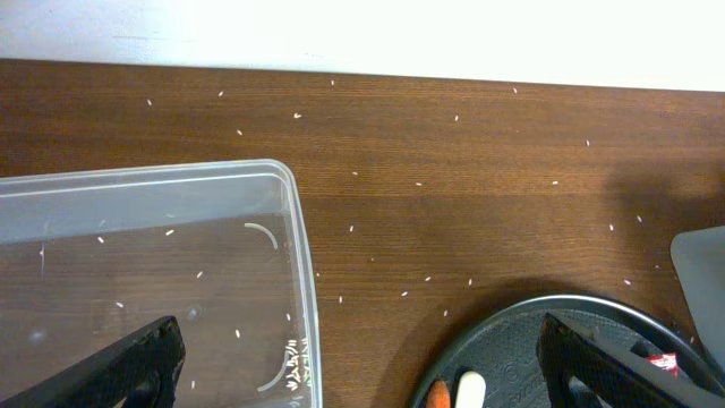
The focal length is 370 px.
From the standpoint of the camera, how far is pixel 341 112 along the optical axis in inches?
15.90

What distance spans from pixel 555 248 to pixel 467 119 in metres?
0.172

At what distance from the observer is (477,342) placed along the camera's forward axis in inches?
13.44

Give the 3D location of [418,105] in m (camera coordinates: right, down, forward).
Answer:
(0.063, -0.113, 0.422)

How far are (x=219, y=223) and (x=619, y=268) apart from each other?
1.374ft

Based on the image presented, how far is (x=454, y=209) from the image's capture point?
388mm

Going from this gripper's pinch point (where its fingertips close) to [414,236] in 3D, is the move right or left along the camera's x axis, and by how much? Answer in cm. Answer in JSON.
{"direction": "right", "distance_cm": 5.2}

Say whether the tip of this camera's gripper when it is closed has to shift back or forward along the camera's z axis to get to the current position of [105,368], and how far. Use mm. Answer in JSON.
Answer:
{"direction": "back", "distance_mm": 28}

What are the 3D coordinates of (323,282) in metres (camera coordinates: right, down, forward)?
(-0.037, 0.073, 0.344)

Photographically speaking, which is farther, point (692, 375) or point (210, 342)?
point (692, 375)

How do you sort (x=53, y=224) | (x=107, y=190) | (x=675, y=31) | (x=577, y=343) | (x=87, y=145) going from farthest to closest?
(x=675, y=31) > (x=87, y=145) > (x=53, y=224) > (x=107, y=190) > (x=577, y=343)

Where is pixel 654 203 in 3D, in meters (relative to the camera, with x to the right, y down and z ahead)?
(0.343, -0.001, 0.429)

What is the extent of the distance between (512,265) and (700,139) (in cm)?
33.2

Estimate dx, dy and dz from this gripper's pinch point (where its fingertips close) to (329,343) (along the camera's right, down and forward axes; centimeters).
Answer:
(-3.0, 9.1, 23.3)

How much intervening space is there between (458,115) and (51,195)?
38.4 centimetres

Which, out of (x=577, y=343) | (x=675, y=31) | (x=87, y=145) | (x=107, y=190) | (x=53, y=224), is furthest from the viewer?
(x=675, y=31)

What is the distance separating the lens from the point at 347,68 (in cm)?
41.7

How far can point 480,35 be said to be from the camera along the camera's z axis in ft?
1.244

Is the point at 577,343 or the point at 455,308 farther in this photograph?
the point at 455,308

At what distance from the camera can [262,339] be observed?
12.57 inches

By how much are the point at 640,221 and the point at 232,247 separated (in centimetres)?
44.6

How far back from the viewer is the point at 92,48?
0.365 meters

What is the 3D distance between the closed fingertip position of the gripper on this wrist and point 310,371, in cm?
15.1

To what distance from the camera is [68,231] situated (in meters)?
0.317

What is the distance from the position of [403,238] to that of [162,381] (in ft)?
0.976

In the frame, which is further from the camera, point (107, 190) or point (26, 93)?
point (26, 93)

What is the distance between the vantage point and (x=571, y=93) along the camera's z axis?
462 mm
